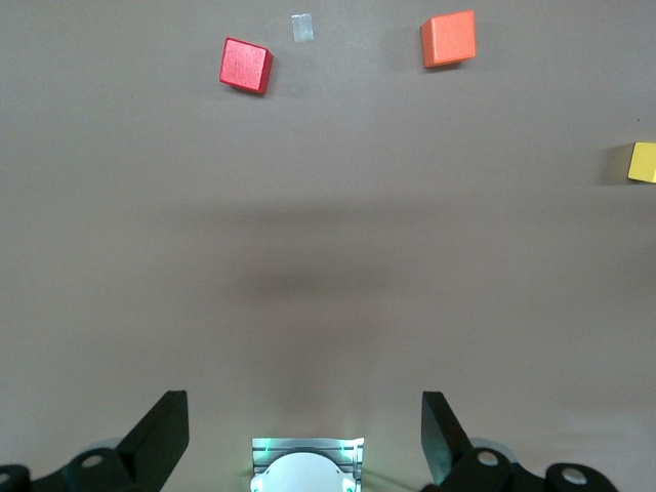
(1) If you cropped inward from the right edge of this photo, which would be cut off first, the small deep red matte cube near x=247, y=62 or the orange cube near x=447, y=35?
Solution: the orange cube
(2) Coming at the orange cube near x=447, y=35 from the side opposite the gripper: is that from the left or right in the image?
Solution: right
